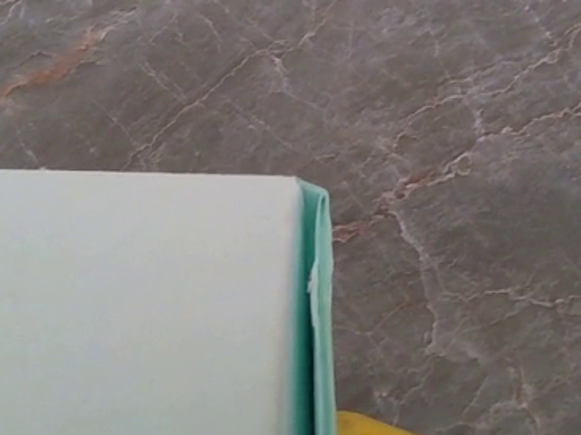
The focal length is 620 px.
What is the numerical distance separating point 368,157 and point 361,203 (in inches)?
0.56

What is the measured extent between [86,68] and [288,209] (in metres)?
0.155

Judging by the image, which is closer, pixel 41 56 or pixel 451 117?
pixel 451 117

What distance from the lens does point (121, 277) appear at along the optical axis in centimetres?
6.6

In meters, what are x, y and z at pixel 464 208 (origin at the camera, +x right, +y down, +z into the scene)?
(0.048, -0.003, 0.167)

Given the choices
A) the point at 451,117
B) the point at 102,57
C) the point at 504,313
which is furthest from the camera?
the point at 102,57

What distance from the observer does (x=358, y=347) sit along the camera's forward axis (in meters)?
0.159

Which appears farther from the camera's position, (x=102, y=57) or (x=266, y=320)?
(x=102, y=57)

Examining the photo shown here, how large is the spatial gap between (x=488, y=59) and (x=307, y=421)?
146 millimetres

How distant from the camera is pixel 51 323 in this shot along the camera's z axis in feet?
0.207

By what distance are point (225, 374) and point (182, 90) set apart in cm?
14.7

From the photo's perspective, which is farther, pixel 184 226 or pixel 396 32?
pixel 396 32

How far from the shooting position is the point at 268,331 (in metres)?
0.062

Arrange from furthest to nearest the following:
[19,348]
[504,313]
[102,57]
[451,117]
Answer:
[102,57] → [451,117] → [504,313] → [19,348]

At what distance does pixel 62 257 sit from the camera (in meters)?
0.067

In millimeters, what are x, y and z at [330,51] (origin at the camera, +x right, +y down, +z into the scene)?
(12, -51, 190)

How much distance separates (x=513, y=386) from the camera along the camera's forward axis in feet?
0.492

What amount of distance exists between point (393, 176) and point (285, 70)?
0.159 ft

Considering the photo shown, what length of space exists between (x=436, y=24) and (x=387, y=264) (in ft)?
0.256

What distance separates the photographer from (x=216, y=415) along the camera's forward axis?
0.188ft

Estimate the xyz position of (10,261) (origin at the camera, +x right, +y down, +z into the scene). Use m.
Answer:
(-0.030, 0.005, 0.067)

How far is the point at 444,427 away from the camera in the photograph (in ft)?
0.490

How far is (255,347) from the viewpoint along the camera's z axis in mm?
61
